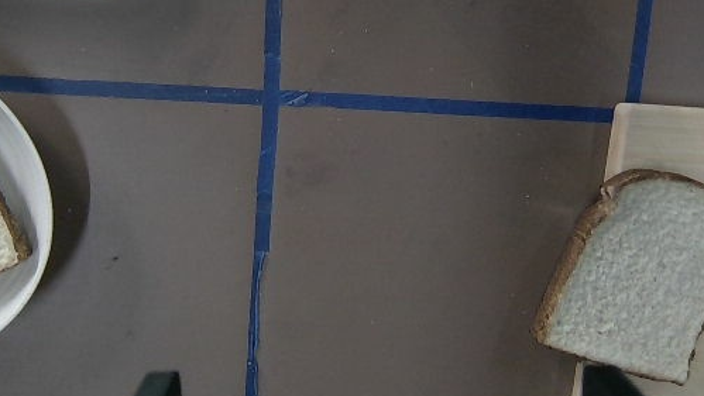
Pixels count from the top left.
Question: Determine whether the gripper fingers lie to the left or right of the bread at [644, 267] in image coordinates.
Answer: Left.

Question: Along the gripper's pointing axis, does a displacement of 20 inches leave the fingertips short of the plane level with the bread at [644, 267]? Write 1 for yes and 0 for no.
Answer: 0

